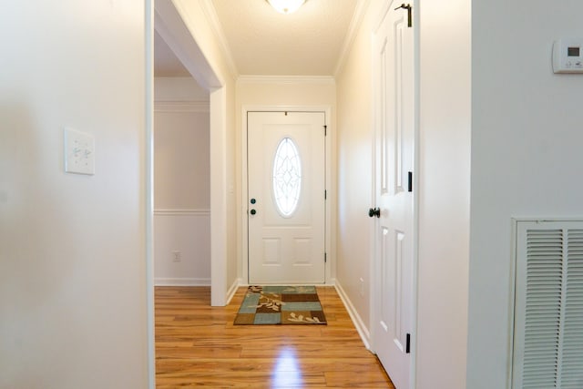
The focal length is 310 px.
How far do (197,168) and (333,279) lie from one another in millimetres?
2204

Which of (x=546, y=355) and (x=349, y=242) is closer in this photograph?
(x=546, y=355)

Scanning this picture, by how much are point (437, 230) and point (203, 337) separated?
200 cm

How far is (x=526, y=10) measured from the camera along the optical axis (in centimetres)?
101

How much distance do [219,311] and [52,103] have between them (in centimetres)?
256

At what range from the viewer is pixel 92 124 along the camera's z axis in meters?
0.98

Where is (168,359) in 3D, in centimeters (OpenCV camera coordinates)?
(-83, 112, 209)

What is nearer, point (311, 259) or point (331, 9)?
point (331, 9)

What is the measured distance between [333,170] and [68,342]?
329cm

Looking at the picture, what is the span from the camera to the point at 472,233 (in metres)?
1.02

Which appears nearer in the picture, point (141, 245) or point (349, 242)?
point (141, 245)

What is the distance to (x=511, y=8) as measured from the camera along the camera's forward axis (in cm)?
101

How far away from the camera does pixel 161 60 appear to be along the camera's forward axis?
3.27 meters

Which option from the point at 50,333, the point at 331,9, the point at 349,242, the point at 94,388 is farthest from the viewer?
the point at 349,242

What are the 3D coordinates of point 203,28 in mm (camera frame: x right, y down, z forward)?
(-672, -1267, 2352)

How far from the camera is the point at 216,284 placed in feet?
10.2

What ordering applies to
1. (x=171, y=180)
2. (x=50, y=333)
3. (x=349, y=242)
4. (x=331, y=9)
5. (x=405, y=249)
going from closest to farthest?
(x=50, y=333), (x=405, y=249), (x=331, y=9), (x=349, y=242), (x=171, y=180)

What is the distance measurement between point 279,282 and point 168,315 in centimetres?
141

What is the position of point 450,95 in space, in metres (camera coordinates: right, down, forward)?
(0.59, -0.37, 1.14)

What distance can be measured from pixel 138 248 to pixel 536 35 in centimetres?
166

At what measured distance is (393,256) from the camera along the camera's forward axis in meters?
1.77

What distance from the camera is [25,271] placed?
735mm

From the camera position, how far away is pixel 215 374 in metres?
1.91
